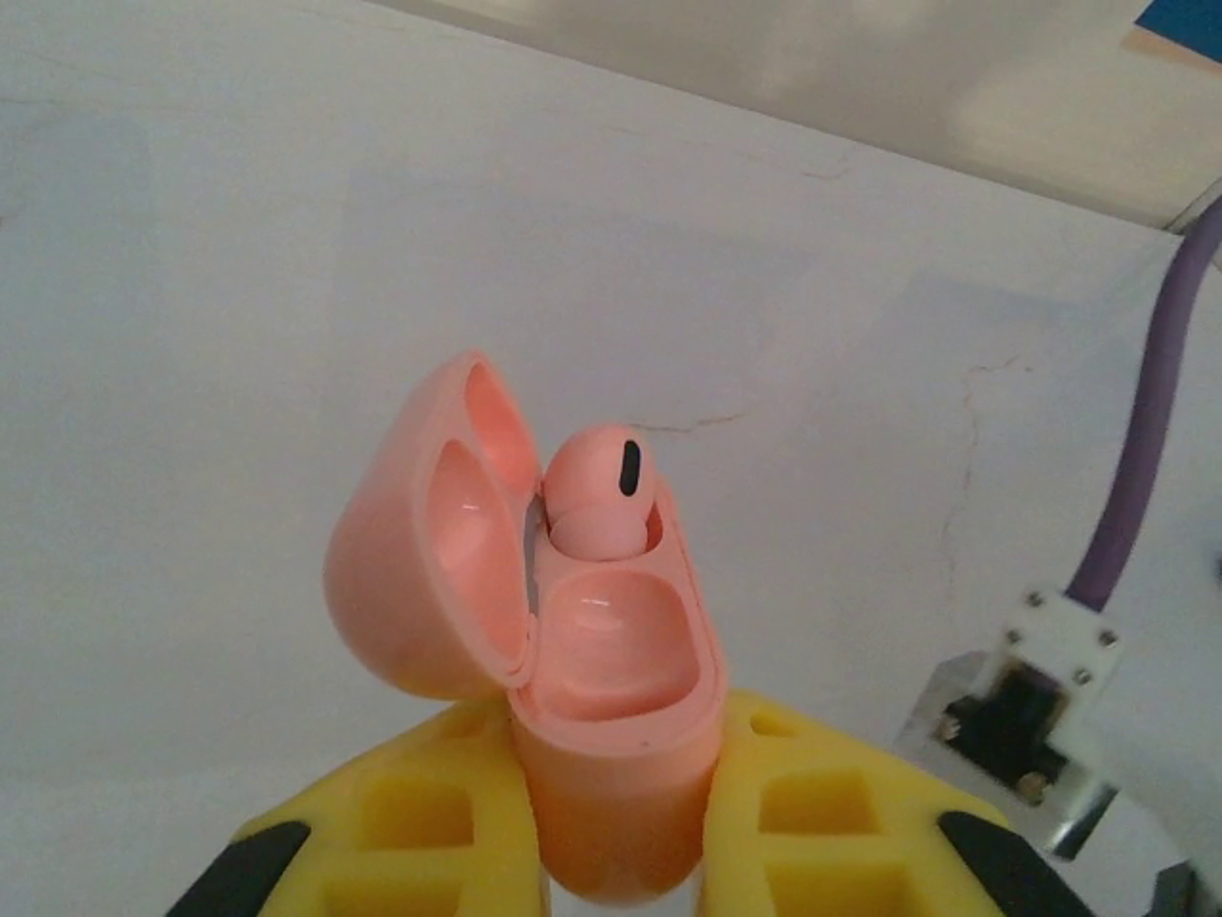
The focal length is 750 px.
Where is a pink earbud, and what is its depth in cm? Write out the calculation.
Location: (600, 482)
Edges: (543, 493), (653, 493)
Apparent span = 653 - 543 = 110 px
Real span ≈ 1.4 cm
Distance from the camera = focal length · real span / apparent span = 750 · 1.4 / 110 = 9.5 cm
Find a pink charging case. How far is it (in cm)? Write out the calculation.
Location: (613, 677)
Edges: (389, 432), (707, 790)
Apparent span = √((707 - 389)² + (790 - 432)²) = 479 px
Real span ≈ 4.8 cm
Distance from the camera = focal length · real span / apparent span = 750 · 4.8 / 479 = 7.5 cm
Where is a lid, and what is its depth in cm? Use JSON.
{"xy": [426, 558], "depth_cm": 6.1}
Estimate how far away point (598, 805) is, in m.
0.068
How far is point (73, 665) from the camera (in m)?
0.175
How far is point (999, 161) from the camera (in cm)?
64.1
